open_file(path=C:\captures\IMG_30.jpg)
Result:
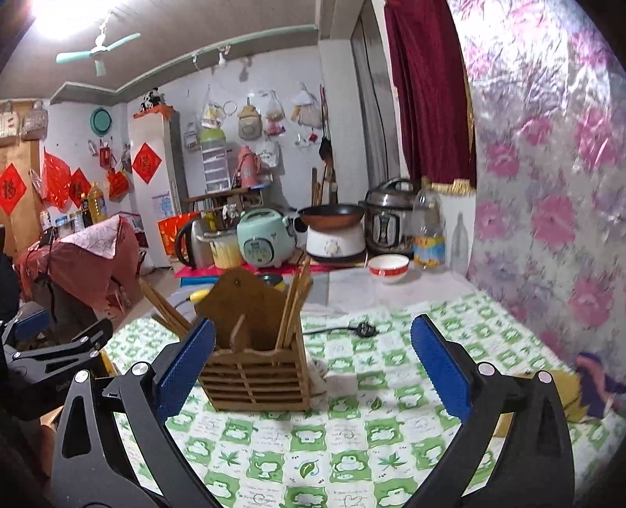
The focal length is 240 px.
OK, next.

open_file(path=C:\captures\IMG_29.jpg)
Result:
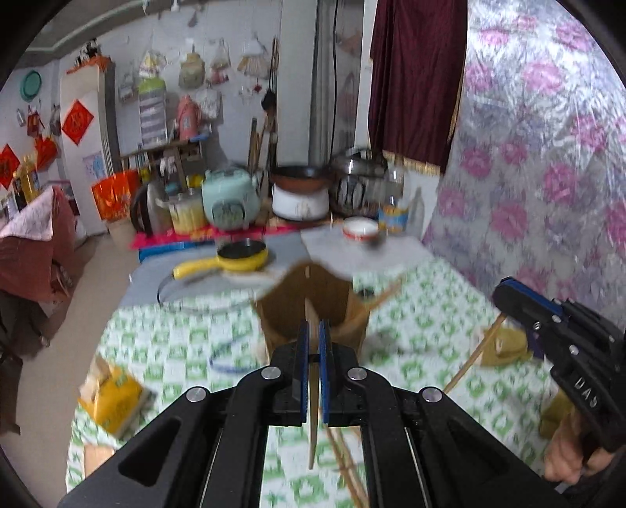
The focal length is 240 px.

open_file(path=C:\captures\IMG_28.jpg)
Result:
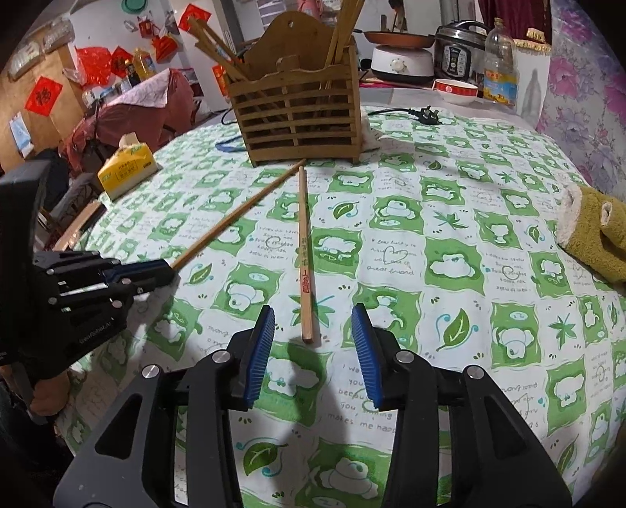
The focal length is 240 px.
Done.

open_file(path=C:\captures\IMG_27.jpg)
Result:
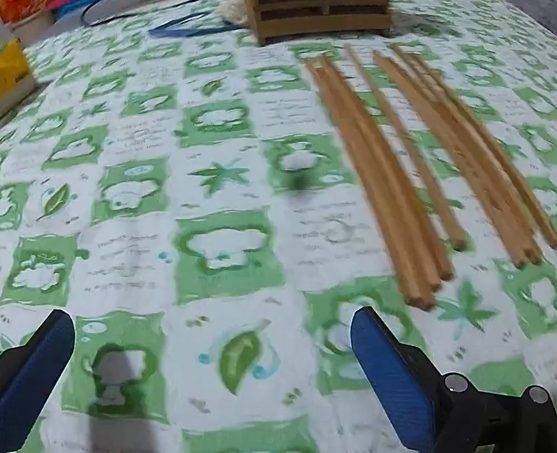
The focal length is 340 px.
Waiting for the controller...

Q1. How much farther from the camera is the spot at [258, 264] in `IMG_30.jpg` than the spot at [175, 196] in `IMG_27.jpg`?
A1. 0.716 m.

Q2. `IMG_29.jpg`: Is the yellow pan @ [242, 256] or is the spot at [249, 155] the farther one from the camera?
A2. The spot at [249, 155].

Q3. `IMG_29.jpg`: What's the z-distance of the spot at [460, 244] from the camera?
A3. 0.685 m.

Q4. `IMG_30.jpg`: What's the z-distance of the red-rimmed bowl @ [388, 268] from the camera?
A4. 0.638 m.

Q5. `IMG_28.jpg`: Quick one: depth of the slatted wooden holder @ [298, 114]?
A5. 0.238 m.

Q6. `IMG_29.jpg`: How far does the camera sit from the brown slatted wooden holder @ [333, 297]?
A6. 0.360 m.

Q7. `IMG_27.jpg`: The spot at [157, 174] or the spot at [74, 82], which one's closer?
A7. The spot at [157, 174].

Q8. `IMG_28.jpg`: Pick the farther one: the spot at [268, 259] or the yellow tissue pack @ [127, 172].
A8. The yellow tissue pack @ [127, 172].

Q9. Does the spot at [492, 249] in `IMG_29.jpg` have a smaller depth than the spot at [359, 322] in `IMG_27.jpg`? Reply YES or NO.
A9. NO.

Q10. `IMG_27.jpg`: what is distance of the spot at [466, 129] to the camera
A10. 0.192 m.

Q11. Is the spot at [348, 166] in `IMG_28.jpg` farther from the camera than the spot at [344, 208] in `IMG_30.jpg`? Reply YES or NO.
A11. NO.

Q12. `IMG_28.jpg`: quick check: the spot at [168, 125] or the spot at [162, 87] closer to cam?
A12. The spot at [162, 87].

